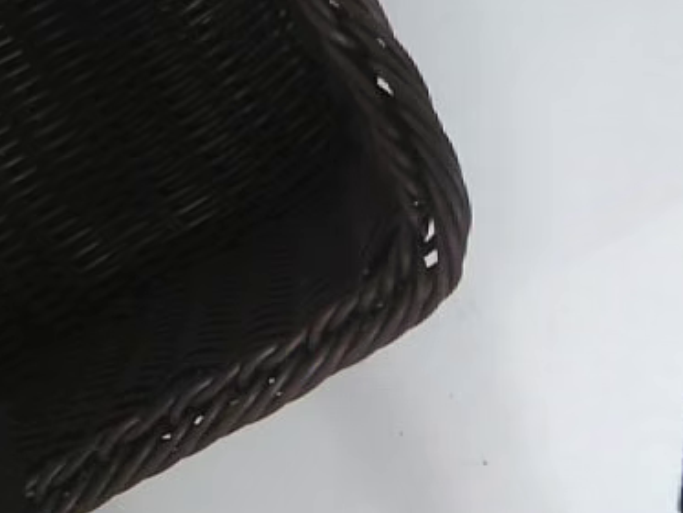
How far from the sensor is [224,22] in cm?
29.7

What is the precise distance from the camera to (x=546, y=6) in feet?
0.936

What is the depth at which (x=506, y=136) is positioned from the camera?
11.50 inches

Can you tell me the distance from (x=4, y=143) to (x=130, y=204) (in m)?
0.047

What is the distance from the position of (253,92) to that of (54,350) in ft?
0.351

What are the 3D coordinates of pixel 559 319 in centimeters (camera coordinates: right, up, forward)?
(6.9, -2.0, 29.8)

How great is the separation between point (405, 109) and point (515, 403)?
0.443ft

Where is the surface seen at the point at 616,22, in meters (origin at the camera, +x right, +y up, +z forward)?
(0.083, 0.071, 0.283)

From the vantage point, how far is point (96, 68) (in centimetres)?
30.5

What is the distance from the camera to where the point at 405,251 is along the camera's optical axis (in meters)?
0.211

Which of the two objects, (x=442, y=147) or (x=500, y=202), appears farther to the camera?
(x=500, y=202)

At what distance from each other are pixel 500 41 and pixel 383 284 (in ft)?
0.364

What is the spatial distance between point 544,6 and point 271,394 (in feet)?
0.488

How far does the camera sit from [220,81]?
0.300 metres

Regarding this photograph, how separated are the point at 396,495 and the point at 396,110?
6.15 inches

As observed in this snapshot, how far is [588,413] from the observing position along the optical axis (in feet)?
0.988

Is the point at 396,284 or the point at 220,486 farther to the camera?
the point at 220,486

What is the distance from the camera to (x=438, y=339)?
0.304 meters

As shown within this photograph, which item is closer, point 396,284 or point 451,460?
point 396,284

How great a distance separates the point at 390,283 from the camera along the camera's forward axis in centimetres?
21.5

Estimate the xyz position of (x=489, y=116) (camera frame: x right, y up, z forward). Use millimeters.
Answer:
(46, 44, 292)
